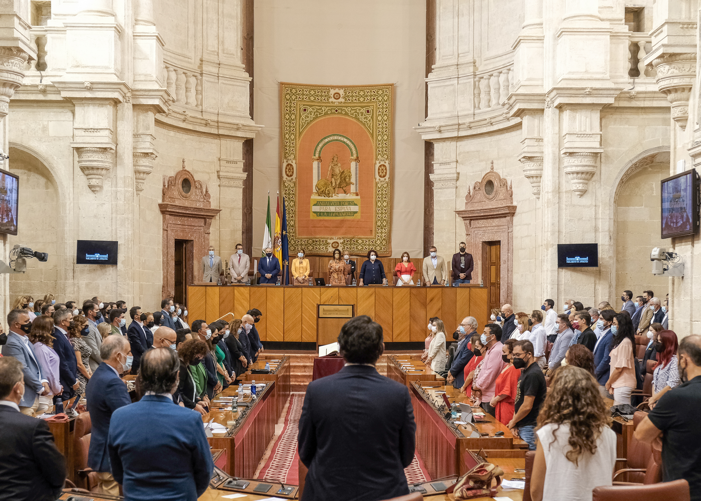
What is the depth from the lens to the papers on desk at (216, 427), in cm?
548.0
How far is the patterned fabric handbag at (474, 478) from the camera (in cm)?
386.1
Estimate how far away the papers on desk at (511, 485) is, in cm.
407.0
